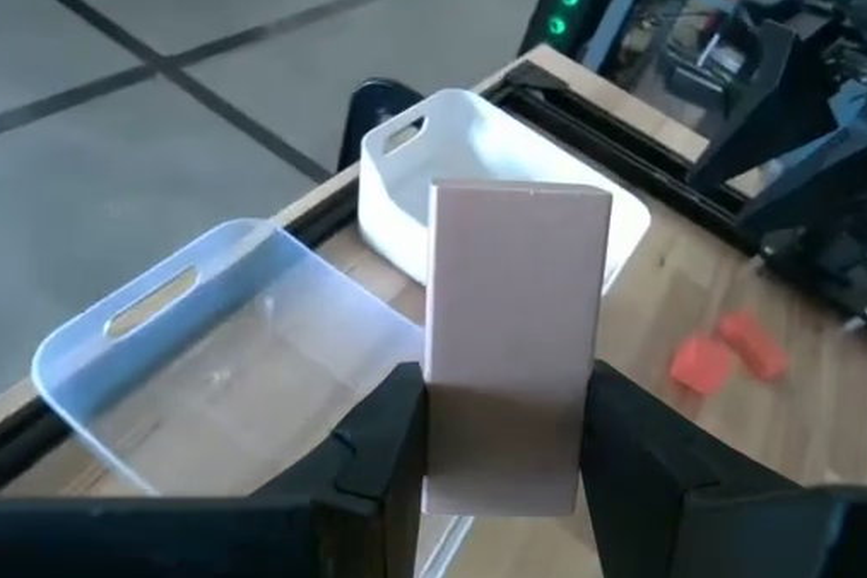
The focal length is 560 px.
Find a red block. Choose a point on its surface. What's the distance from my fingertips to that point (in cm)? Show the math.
Where the fingertips would meet: pixel (501, 393), depth ≈ 11.0 cm
Red block: pixel (756, 347), depth ≈ 46.8 cm
Ahead = object depth - fingertip depth = 46.8 - 11.0 = 35.8 cm
Right of the fingertips ≈ 25.1 cm
Down from the fingertips ≈ 2.5 cm
Straight-line distance = sqrt(ahead^2 + right^2 + down^2) = sqrt(35.8^2 + 25.1^2 + 2.5^2) = 43.8 cm
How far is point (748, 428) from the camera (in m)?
0.428
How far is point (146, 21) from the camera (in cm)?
212.9
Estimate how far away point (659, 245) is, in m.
0.544
